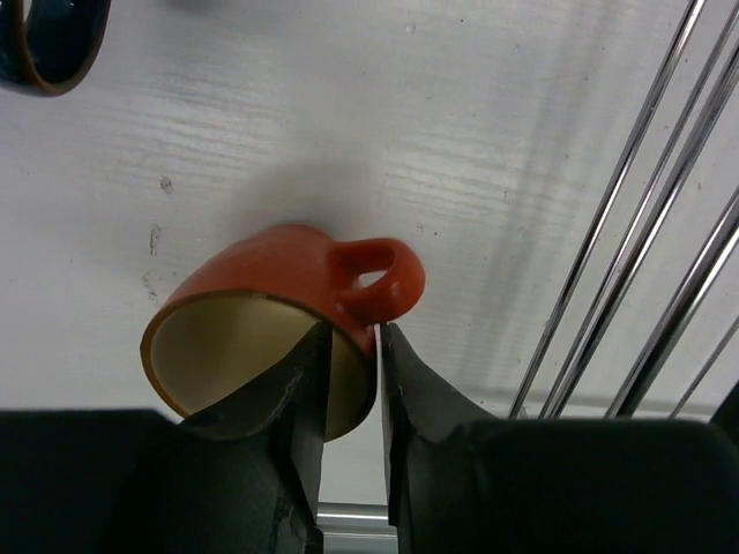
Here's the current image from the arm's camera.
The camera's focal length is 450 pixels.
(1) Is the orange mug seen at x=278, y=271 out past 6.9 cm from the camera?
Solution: Yes
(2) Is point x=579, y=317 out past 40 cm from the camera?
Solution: No
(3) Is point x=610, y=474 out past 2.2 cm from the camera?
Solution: Yes
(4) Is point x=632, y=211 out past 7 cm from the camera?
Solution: Yes
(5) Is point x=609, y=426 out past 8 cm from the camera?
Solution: No
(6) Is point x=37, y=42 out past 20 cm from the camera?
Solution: No
